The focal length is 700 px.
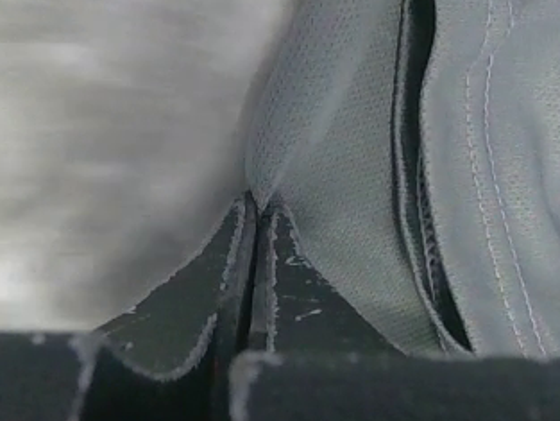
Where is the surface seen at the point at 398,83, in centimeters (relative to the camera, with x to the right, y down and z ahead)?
(2.6, -2.8, 15.4)

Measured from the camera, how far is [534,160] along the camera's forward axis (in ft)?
0.588

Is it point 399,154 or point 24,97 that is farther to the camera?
point 399,154

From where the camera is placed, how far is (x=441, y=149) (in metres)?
0.163

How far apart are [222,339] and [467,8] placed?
10.5cm

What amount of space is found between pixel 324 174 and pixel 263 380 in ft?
0.408

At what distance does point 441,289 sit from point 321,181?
0.045 meters

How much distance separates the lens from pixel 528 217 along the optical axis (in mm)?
184

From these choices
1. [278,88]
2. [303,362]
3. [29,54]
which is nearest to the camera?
[303,362]

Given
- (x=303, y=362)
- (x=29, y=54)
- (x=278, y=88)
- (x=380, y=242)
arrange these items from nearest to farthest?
(x=303, y=362) → (x=29, y=54) → (x=278, y=88) → (x=380, y=242)

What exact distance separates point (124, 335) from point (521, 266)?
0.446ft

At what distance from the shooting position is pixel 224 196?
149mm

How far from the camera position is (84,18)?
0.125 meters

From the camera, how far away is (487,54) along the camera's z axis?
0.529ft

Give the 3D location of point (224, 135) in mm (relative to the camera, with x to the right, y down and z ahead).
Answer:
(-11, -16, 145)

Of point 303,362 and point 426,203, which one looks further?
point 426,203

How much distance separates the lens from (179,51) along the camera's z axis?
13.5 centimetres

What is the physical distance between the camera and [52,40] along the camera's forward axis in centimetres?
12.4

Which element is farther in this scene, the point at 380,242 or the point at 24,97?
the point at 380,242

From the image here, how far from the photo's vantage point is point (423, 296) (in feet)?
0.572

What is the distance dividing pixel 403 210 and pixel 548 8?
0.061 m

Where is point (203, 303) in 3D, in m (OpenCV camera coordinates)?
(-0.010, 0.012, 0.092)
